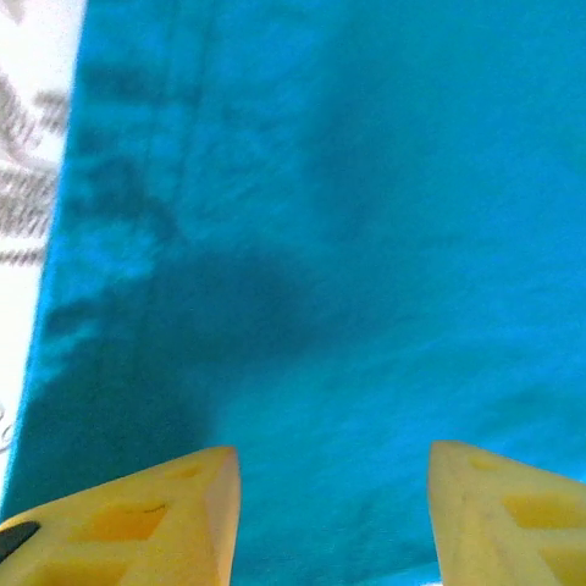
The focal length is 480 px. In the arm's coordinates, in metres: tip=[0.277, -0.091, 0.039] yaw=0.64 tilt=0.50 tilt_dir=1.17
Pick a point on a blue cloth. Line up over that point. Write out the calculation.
Blue cloth: pixel (363, 231)
Going straight down, the gripper lands at: (291, 418)
Offset right in the image ≈ 0.018 m
Offset up in the image ≈ 0.044 m
Image right, in the arm's axes = (cos(yaw), sin(yaw)) = (cos(0.64), sin(0.64)) = (0.802, 0.597)
Image up, in the arm's axes = (-sin(yaw), cos(yaw)) = (-0.597, 0.802)
Move = offset right × image right + offset up × image up = 0.018 × (0.802, 0.597) + 0.044 × (-0.597, 0.802) = (-0.012, 0.046) m
Goal = tip + move = (0.277, -0.091) + (-0.012, 0.046) = (0.265, -0.045) m
Distance to move = √((-0.012)² + 0.046²) = 0.048 m
Lined up before the move (within 0.02 m)? 0.048 ≥ 0.02, so no
